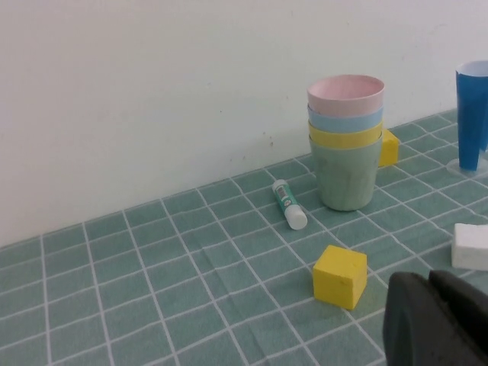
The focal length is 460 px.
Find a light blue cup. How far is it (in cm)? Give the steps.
Pixel: (348, 125)
Edge pixels: (309, 119), (381, 120)
Apparent size = √((381 − 309)² + (120 − 119)²) = 72 px
Real size ≈ 7.4 cm
Distance from the camera = focal length × real size ÷ apparent size = 460 × 7.4 ÷ 72 = 47.3 cm
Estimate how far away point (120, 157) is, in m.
0.574
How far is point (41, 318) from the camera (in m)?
0.448
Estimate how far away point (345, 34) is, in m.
0.616
